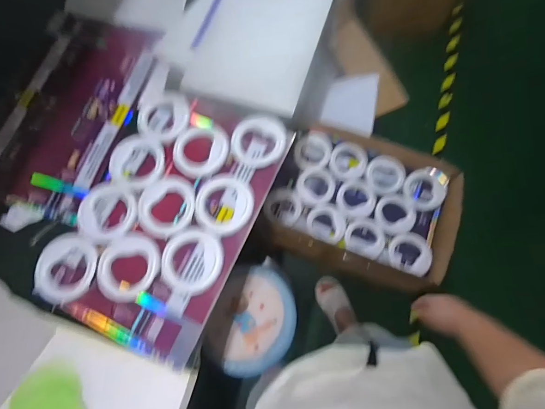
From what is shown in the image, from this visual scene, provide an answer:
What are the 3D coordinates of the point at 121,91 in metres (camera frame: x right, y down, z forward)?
(-0.415, -0.312, 0.806)

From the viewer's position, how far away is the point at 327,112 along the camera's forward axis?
133.7cm

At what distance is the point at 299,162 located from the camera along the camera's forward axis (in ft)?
3.58

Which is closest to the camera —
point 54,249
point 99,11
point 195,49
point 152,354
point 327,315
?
point 152,354

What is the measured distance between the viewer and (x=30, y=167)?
779mm

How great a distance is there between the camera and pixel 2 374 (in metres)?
0.84

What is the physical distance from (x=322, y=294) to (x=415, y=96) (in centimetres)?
124.2

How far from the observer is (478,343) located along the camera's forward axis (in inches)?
17.03

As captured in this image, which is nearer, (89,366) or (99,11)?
(89,366)

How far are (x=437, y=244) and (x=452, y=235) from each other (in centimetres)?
5.8

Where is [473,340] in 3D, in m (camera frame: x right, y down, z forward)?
(0.295, 0.199, 0.444)

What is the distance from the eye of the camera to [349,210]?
103.0 centimetres

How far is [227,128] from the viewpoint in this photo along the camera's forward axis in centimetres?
73.8

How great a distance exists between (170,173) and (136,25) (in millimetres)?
509

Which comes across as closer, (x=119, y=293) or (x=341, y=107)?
(x=119, y=293)

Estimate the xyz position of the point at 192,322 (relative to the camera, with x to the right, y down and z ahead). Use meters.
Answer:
(-0.163, 0.241, 0.632)

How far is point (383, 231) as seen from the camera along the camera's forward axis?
100.5 centimetres

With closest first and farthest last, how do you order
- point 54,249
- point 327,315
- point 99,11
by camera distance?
point 54,249 → point 99,11 → point 327,315

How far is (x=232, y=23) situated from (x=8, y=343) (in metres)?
1.08

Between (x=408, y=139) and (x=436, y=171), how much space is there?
0.84 meters

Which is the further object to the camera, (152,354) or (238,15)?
(238,15)

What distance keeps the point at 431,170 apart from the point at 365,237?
326 mm

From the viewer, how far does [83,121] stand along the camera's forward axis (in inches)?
30.47
